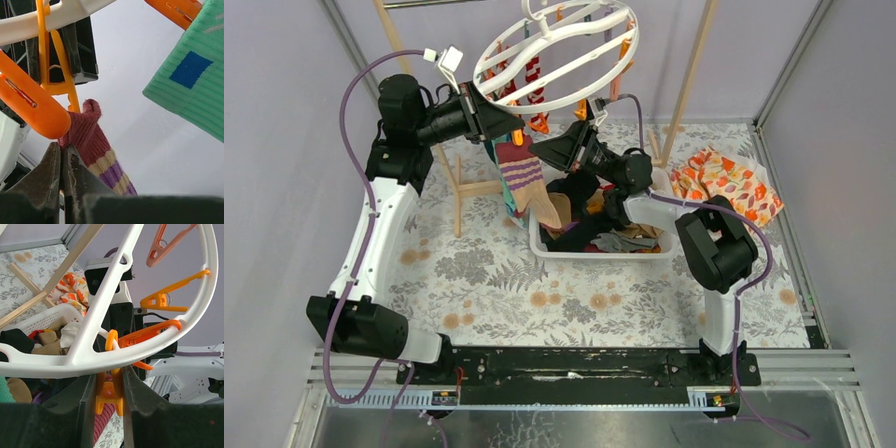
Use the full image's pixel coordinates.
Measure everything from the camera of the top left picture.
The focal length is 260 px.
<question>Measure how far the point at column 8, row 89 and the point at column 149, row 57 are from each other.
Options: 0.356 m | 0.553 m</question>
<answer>0.553 m</answer>
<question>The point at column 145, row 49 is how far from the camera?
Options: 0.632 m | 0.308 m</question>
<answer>0.632 m</answer>
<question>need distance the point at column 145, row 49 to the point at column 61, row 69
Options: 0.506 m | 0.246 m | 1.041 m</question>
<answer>0.506 m</answer>
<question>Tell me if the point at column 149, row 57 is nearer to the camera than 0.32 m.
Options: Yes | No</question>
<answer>No</answer>
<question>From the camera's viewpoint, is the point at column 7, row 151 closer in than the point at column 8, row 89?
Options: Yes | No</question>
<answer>No</answer>
